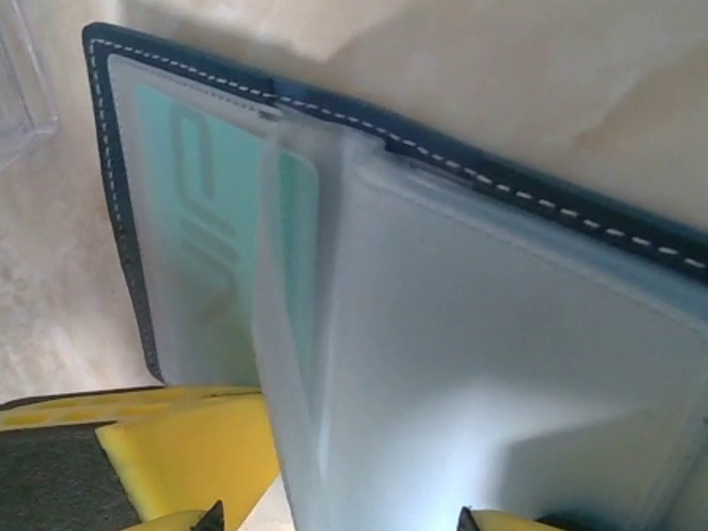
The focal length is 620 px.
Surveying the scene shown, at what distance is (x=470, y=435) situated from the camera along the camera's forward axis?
10.2cm

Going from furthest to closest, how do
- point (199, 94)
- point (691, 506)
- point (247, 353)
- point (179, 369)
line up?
point (179, 369) > point (247, 353) > point (199, 94) > point (691, 506)

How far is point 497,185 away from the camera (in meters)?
0.09

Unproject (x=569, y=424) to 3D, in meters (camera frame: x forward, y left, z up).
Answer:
(0.087, -0.030, -0.022)

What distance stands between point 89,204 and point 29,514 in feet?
0.38

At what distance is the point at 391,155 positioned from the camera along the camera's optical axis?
9.9cm

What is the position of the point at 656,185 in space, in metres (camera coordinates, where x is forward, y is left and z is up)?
(0.074, -0.035, 0.009)

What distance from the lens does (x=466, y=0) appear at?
84 mm

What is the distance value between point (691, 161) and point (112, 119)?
0.411 ft

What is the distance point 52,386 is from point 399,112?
283 mm

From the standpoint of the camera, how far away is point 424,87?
9.3 cm

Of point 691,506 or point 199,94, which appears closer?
point 691,506

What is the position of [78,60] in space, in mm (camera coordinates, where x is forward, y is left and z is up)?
(172, 76, 56)

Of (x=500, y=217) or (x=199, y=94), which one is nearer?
(x=500, y=217)

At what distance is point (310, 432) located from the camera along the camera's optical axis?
0.14 metres

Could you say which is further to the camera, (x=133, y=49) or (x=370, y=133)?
(x=133, y=49)

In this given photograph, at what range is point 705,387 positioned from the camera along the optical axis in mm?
72

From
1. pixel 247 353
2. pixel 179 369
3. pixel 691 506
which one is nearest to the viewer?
pixel 691 506

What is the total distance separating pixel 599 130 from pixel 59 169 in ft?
0.61

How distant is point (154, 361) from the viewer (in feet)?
0.60

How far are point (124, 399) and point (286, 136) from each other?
0.238 ft

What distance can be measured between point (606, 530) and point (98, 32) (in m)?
0.14

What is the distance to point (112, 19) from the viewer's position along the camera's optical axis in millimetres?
152
